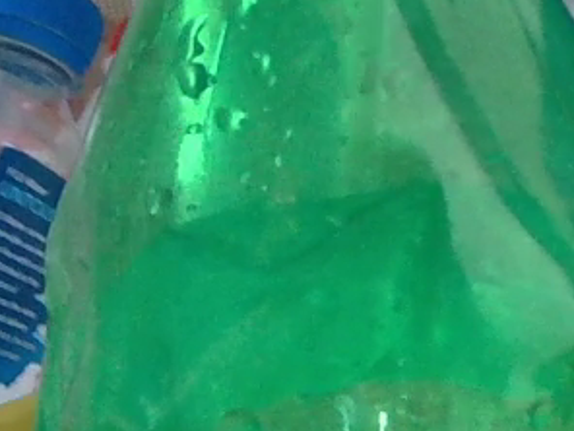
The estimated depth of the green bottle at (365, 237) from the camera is 5.7cm.
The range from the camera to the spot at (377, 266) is 5.6cm.
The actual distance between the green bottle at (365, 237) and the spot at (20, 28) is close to 16.5cm.
